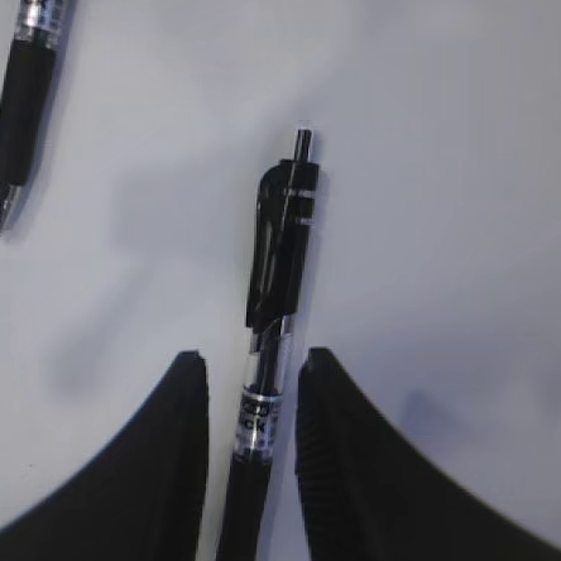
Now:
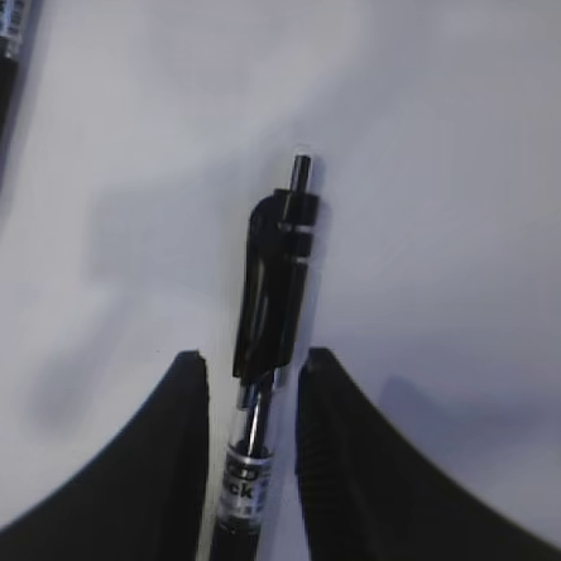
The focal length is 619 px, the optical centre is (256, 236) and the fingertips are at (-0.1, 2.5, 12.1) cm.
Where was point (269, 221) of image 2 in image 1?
[276, 188]
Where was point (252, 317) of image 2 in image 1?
[261, 273]
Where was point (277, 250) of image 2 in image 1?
[283, 213]
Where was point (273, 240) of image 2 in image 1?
[279, 204]
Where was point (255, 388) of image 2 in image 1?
[266, 334]
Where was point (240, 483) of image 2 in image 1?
[254, 418]
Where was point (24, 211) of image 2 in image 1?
[60, 184]
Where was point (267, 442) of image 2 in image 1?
[276, 384]
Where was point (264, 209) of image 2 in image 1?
[271, 177]
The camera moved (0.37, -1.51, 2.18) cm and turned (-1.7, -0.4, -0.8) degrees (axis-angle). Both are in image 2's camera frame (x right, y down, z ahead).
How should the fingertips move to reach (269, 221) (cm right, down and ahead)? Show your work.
Match in image 1: (276, 188)
Lens distortion: small
With the camera's turn undone = (276, 188) rotated by (1.7, 0.4, 0.8) degrees = (281, 170)
Shift in y = 170 - 221 = -51 px
Pixels from centre = 170 - 236 = -66 px
Depth = (focal length * move down - pixels from centre * move ahead) / shift = (619 * (-1.51) - (-66) * 2.18) / (-51) = (-934.69 - (-143.88)) / (-51) = -790.81 / (-51) = 15.5 cm
Right of the camera = (x - centre x) * depth / focal length = (269 - 256) * 15.5 / 619 = 0.3 cm
Down from the camera = (y - centre y) * depth / focal length = (221 - 236) * 15.5 / 619 = -0.4 cm
From the fingertips = (right, down, depth) - fingertips = (0.3, -0.4, 15.5) - (-0.1, 2.5, 12.1) = (0.4, -2.9, 3.4) cm
Between the fingers? no
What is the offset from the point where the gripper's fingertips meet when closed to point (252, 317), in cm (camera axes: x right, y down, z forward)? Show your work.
Match in image 1: (261, 273)
Lens distortion: small
With the camera's turn undone = (261, 273) rotated by (1.7, 0.4, 0.8) degrees = (265, 255)
Shift in y = 255 - 317 = -62 px
Pixels from centre = 255 - 236 = 19 px
Depth = (focal length * move down - pixels from centre * move ahead) / shift = (619 * (-1.51) - 19 * 2.18) / (-62) = (-934.69 - 41.42) / (-62) = -976.11 / (-62) = 15.7 cm
Right of the camera = (x - centre x) * depth / focal length = (252 - 256) * 15.7 / 619 = -0.1 cm
Down from the camera = (y - centre y) * depth / focal length = (317 - 236) * 15.7 / 619 = 2.1 cm
From the fingertips = (right, down, depth) - fingertips = (-0.1, 2.1, 15.7) - (-0.1, 2.5, 12.1) = (0.0, -0.4, 3.6) cm
Between the fingers? no
